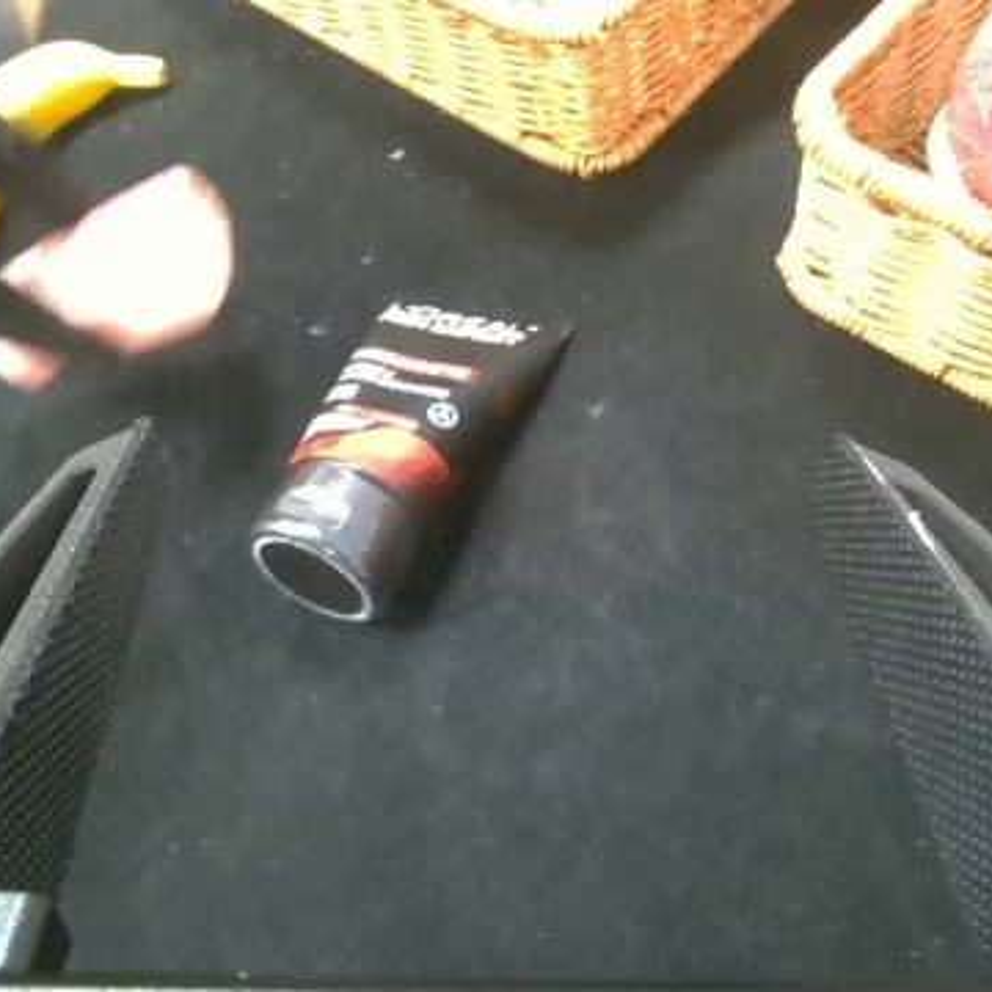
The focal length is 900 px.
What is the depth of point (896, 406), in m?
0.274
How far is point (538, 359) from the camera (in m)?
0.311
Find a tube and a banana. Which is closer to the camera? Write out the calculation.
Tube: at (447, 370), depth ≈ 30.0 cm
Banana: at (56, 81), depth ≈ 43.6 cm
Compare the depths: 30.0 < 43.6
Closer: tube
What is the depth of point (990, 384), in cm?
25.8
